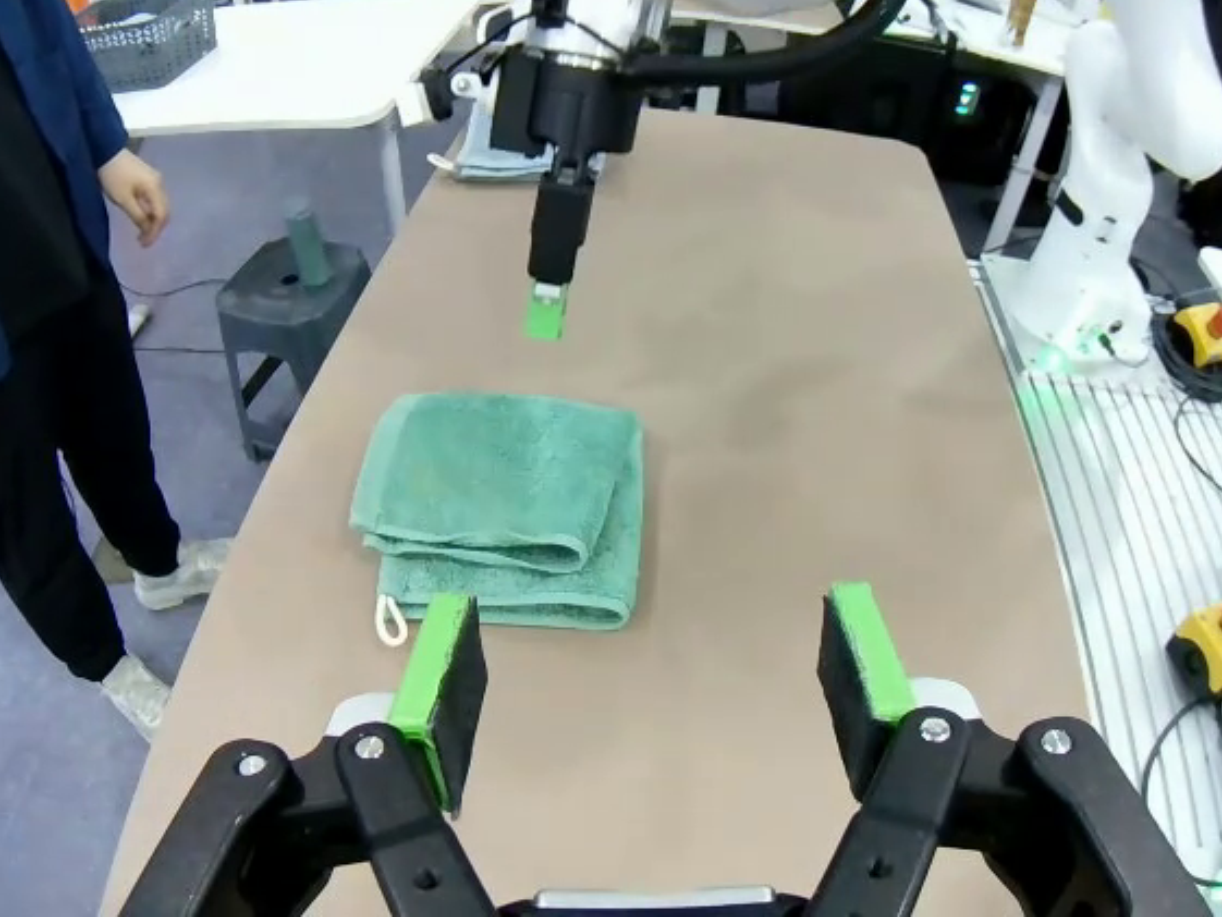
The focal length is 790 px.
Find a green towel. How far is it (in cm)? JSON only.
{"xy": [506, 536], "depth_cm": 49.8}
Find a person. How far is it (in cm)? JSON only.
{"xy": [33, 242], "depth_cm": 65.0}
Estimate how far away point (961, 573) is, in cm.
52.6
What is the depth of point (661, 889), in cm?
37.2
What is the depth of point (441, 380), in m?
0.626
